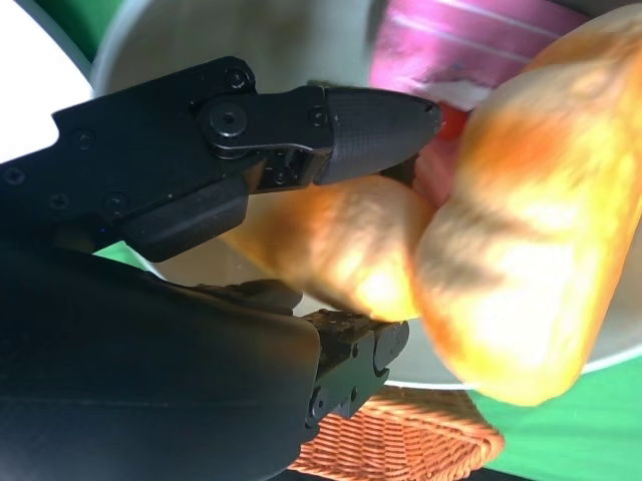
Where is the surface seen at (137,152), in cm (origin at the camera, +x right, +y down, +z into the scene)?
(-3.5, -1.6, 7.1)

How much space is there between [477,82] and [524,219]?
0.332 feet

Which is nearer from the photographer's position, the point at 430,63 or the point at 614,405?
the point at 430,63

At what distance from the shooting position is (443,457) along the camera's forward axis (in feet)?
1.073

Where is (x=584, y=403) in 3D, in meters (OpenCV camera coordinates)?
(0.221, 0.141, 0.330)

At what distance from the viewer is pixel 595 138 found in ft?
0.304

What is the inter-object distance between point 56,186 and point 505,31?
0.535ft

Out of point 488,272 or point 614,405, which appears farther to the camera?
point 614,405

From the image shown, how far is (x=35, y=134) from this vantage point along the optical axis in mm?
234

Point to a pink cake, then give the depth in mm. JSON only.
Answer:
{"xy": [482, 50], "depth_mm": 159}

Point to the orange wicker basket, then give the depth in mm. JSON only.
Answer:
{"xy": [401, 440], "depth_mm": 372}

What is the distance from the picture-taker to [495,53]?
0.521 feet

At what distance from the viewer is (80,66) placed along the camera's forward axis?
19.9cm

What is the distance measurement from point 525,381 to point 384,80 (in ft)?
0.432

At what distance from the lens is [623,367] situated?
28.8 cm

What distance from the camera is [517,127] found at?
101 millimetres

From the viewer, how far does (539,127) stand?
9.7cm

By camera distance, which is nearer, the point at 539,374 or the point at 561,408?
the point at 539,374

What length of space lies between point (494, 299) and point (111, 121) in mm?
93
